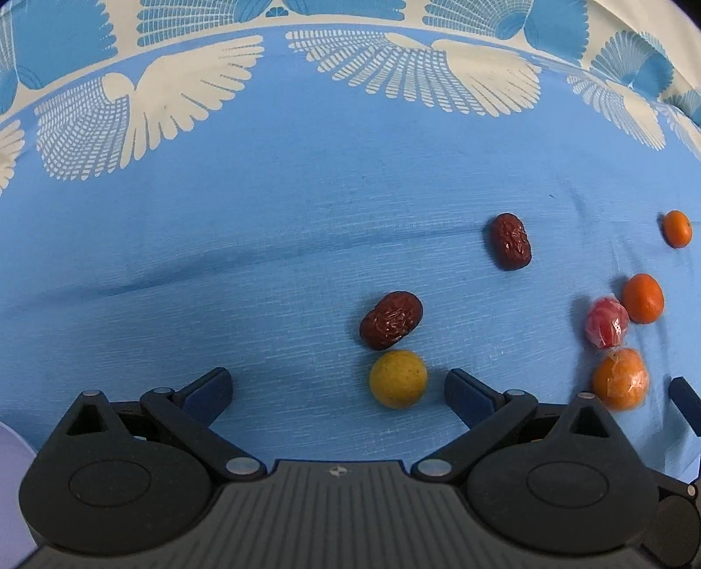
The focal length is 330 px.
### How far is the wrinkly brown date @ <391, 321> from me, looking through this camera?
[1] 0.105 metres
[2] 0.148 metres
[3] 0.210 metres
2

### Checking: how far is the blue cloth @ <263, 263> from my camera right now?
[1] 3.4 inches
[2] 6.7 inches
2

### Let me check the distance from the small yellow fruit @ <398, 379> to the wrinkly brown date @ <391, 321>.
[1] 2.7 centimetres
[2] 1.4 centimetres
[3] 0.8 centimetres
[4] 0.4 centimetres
1

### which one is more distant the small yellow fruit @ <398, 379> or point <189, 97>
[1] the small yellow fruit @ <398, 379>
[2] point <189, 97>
2

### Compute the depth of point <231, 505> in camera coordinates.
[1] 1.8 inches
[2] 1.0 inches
1

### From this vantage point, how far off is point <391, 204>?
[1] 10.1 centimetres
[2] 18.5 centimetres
2

